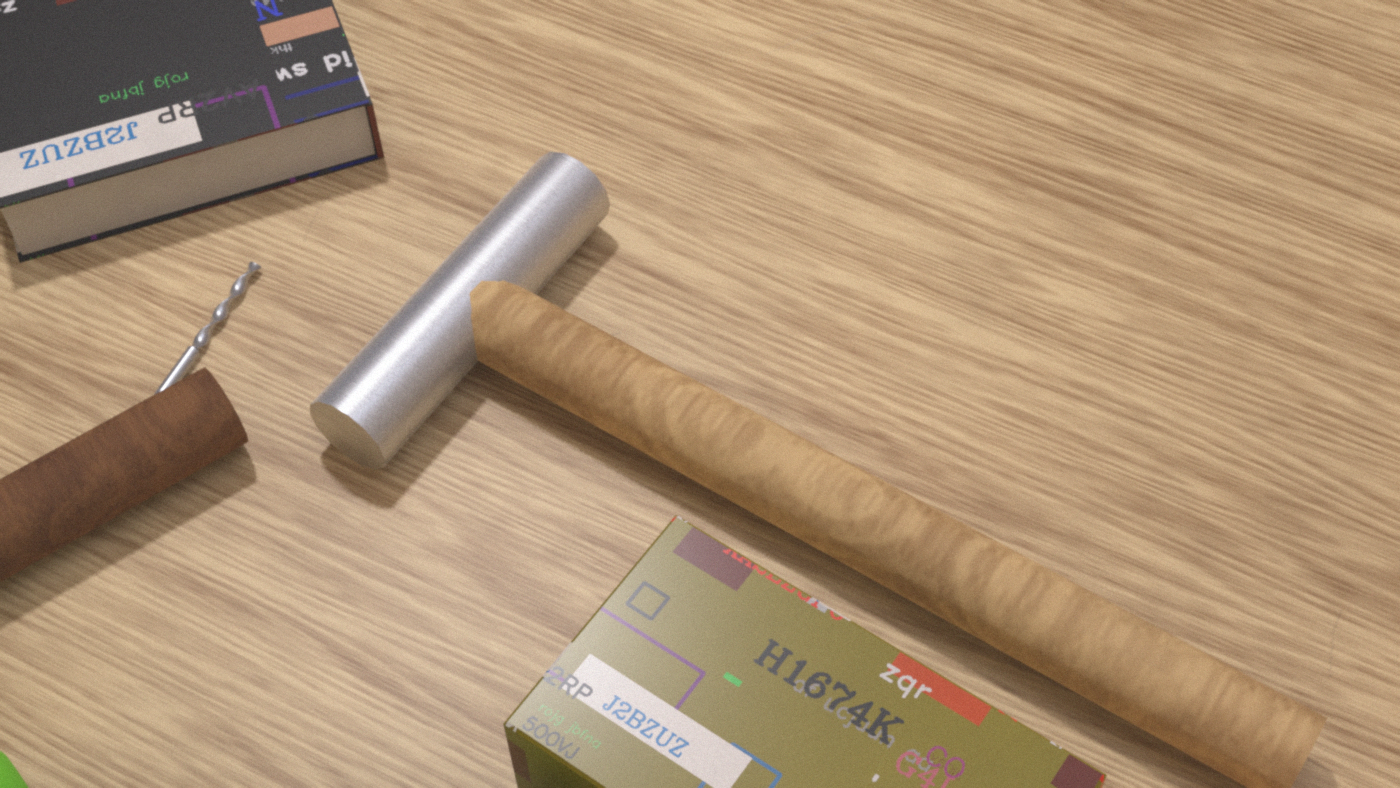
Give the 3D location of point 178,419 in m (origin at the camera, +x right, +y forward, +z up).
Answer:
(-0.144, 0.535, -0.007)

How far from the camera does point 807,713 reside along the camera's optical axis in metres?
0.427

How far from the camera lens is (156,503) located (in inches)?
21.60

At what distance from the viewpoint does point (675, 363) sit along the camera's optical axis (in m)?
0.574

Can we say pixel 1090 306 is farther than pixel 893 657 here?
Yes

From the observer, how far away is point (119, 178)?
58.9 centimetres

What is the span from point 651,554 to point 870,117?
9.00 inches

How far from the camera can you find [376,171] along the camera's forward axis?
0.618m

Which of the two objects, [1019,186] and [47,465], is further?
[1019,186]

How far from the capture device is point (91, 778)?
1.645ft

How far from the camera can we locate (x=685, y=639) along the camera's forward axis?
43.8 centimetres

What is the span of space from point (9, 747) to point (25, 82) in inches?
8.53

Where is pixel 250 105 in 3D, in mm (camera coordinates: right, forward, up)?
(-139, 599, 89)

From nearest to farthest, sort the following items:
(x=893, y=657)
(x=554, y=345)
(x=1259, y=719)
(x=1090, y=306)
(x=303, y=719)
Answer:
(x=893, y=657), (x=1259, y=719), (x=303, y=719), (x=554, y=345), (x=1090, y=306)

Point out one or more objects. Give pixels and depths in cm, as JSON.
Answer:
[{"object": "hammer", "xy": [783, 480], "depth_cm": 52.2}]

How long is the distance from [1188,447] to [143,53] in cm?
34.4

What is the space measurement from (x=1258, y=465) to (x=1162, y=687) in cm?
9.4

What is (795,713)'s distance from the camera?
42.7 cm
